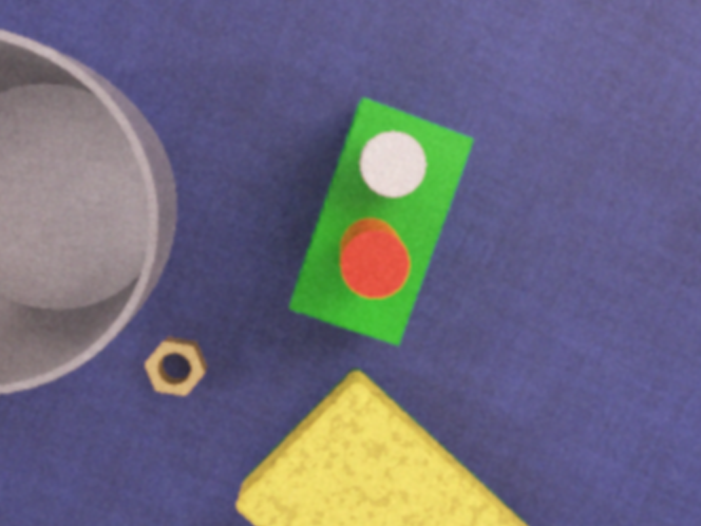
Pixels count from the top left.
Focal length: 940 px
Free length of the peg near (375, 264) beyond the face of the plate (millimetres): 43mm
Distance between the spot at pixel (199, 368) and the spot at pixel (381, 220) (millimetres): 103mm
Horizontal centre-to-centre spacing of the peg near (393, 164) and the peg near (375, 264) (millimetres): 28mm
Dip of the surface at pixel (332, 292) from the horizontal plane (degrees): 0 degrees
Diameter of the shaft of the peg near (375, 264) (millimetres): 19mm
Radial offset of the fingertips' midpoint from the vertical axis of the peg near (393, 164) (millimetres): 41mm
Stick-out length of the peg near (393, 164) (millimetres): 19mm
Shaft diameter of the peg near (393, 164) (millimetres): 19mm
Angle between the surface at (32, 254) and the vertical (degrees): 90 degrees
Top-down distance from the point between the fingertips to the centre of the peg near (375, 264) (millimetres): 17mm
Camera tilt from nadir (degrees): 7 degrees
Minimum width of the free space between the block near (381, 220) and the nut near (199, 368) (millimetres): 45mm
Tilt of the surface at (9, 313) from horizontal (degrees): 78 degrees
